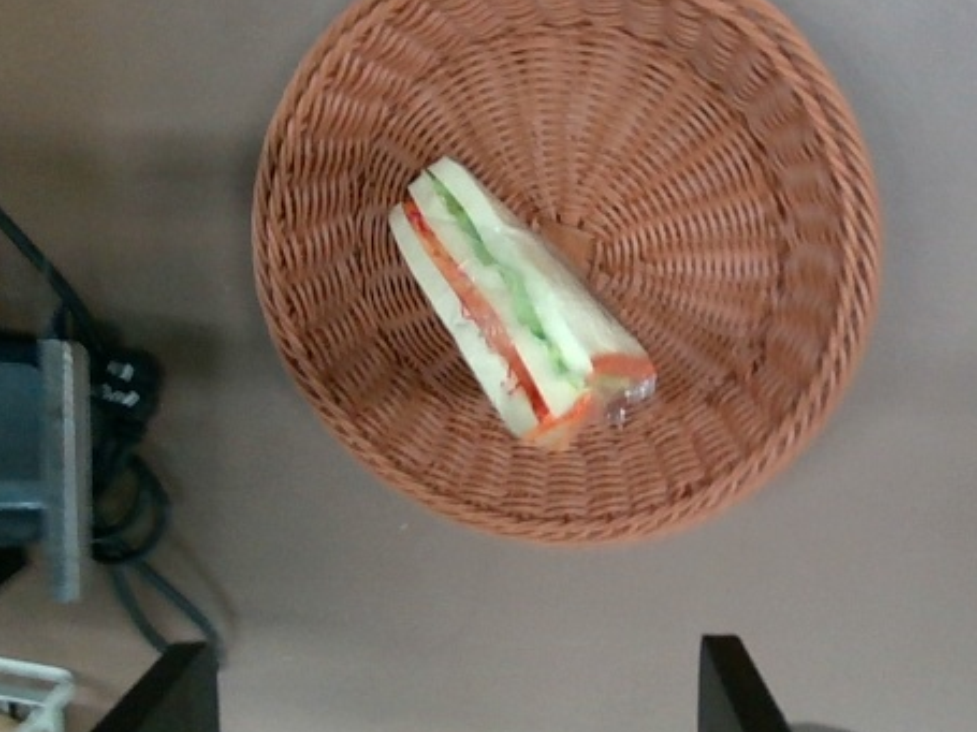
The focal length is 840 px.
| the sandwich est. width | 6 cm |
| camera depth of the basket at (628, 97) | 41 cm |
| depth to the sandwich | 35 cm |
